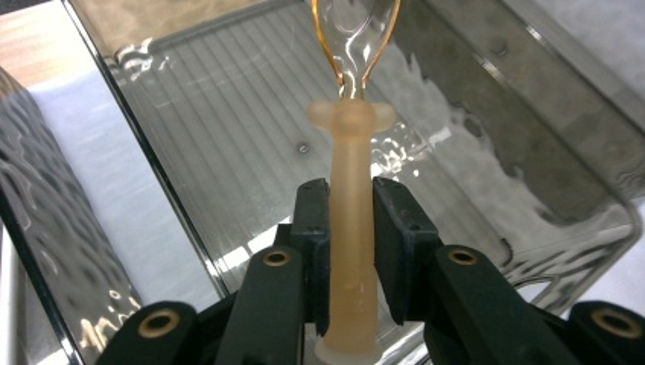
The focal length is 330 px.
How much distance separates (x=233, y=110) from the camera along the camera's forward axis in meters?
0.217

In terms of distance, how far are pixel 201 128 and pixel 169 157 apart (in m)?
0.027

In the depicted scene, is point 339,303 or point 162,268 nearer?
point 339,303

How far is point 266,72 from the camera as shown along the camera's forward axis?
23.2 centimetres

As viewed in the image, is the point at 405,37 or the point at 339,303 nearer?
the point at 339,303

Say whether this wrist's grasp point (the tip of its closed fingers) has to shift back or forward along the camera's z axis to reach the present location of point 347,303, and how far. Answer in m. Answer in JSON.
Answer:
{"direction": "back", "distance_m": 0.025}

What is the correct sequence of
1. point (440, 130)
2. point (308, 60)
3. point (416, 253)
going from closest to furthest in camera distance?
point (416, 253) < point (440, 130) < point (308, 60)

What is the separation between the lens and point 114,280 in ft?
0.499

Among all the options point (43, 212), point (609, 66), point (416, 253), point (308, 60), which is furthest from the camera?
point (609, 66)

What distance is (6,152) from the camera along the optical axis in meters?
0.129

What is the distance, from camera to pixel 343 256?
88 mm

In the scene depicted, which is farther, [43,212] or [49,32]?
[49,32]

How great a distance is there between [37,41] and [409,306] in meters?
0.281

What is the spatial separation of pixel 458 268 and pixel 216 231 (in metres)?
0.147

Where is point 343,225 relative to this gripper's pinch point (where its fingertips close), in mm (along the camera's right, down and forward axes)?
(-4, 4, -26)

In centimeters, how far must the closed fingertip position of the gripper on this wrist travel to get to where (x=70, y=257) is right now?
10.8

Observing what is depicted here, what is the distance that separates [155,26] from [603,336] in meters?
0.270

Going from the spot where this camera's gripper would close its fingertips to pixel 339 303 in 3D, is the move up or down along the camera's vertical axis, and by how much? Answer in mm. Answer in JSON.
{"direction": "down", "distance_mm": 25}

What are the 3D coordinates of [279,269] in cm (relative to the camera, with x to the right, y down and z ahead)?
(-0.9, 1.8, 6.7)

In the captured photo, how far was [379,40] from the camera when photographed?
8.7 centimetres

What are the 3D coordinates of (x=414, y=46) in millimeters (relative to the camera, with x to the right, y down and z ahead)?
(53, -79, 191)

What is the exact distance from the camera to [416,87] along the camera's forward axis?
20.6 cm

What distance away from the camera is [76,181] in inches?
7.21

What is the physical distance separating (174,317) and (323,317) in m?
0.033

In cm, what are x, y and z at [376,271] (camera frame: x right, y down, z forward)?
(1.5, 2.4, 9.1)

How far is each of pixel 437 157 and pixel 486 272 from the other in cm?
16.4

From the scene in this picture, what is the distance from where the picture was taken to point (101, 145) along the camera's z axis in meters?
0.196
